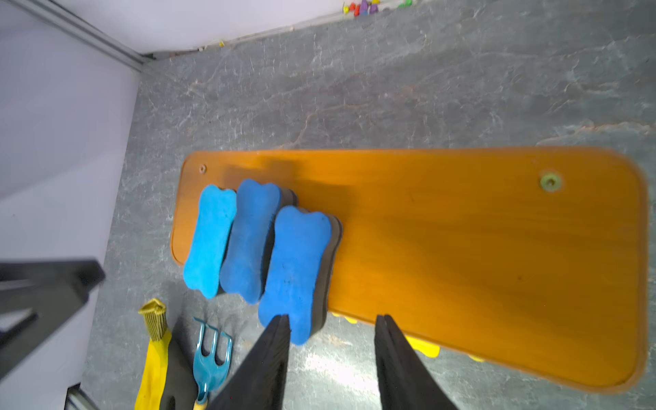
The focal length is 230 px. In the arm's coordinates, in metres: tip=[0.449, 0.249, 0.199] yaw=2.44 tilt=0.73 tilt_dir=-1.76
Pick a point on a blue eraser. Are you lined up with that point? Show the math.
Blue eraser: pixel (217, 204)
Where the gripper would land if lowered straight down: (360, 303)
Offset right in the picture ≈ -0.092 m
Offset up in the picture ≈ 0.056 m
Picture right, in the arm's axes = (cos(yaw), sin(yaw)) = (cos(2.44), sin(2.44)) = (-0.764, 0.645)
Picture up, in the arm's axes = (-sin(yaw), cos(yaw)) = (-0.645, -0.764)
Move = offset right * picture right + offset up * picture up = -0.092 * (-0.764, 0.645) + 0.056 * (-0.645, -0.764) = (0.034, -0.102) m
New position = tip + move = (0.449, 0.249) + (0.034, -0.102) = (0.483, 0.147) m
Length of the move = sqrt(0.034^2 + (-0.102)^2) = 0.108 m
Lined up (within 0.02 m)? 0.108 >= 0.02, so no
